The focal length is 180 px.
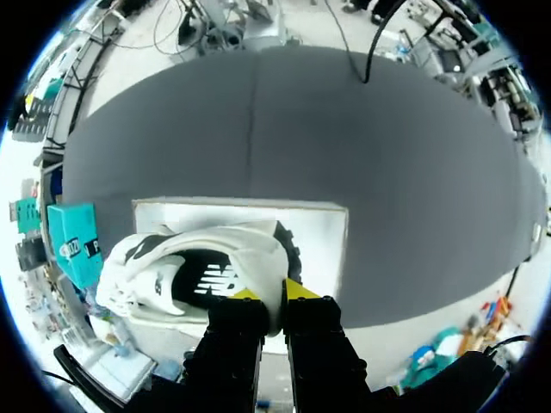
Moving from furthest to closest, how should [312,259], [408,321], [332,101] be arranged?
1. [408,321]
2. [332,101]
3. [312,259]

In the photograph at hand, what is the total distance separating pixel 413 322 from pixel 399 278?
201 millimetres

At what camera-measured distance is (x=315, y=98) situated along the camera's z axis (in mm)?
307

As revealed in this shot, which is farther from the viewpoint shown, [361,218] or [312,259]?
[361,218]

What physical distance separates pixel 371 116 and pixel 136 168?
0.577 m

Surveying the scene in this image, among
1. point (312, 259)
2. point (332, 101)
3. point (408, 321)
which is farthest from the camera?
point (408, 321)

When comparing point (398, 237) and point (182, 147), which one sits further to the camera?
point (182, 147)

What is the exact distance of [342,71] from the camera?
0.292 meters

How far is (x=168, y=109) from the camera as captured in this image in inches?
13.43

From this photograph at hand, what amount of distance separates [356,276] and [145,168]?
1.843ft

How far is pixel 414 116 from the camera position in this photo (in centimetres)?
28.3

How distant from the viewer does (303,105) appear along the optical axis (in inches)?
12.29

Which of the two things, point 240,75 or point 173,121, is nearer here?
point 240,75

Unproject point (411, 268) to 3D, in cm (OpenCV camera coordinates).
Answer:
(31.3, 13.2, 32.2)

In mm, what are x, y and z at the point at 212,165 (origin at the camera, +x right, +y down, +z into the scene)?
(-130, -93, 346)

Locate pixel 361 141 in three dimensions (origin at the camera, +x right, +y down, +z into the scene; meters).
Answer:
(0.165, -0.136, 0.308)

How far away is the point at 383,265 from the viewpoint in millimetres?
330

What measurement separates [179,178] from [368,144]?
40.3 centimetres

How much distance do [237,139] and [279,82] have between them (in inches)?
6.10

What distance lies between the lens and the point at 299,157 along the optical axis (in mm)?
326

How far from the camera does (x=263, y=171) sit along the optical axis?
33.6 cm

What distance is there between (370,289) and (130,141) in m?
0.727

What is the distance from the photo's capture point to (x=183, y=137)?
0.345m
